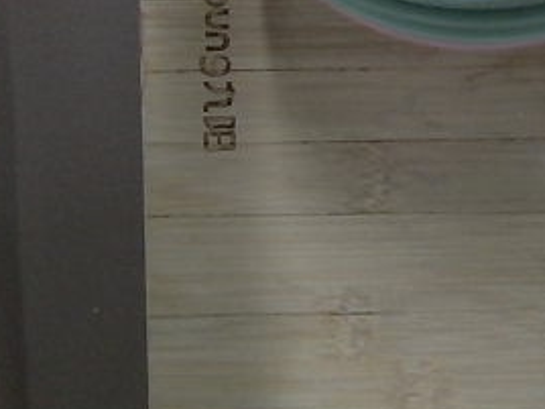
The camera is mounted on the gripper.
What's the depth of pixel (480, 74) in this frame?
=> 27.9 cm
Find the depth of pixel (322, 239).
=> 29.2 cm
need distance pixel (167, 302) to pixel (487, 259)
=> 9.9 cm
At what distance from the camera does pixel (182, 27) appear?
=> 29.2 cm
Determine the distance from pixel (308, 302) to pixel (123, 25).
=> 10.8 cm
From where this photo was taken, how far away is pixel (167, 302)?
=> 30.2 cm
